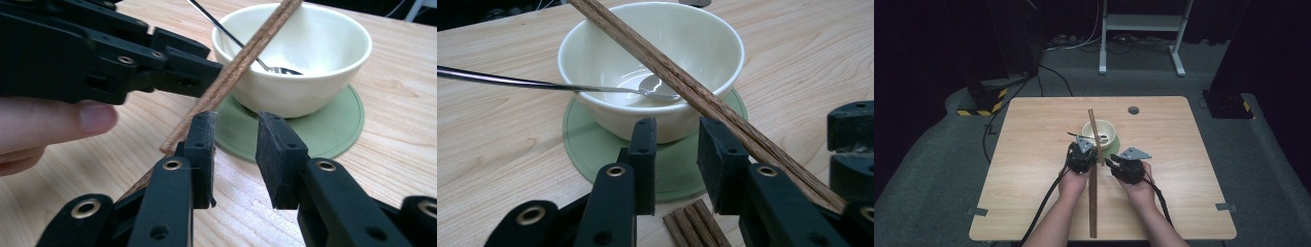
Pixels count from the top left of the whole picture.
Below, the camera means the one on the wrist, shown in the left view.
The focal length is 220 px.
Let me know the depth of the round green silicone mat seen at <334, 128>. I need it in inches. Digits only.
8
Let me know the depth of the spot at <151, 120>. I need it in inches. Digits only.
9
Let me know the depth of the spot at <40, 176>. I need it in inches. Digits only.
7
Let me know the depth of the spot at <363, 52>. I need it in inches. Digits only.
6
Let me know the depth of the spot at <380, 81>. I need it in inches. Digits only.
9
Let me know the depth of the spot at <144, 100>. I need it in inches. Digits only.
9
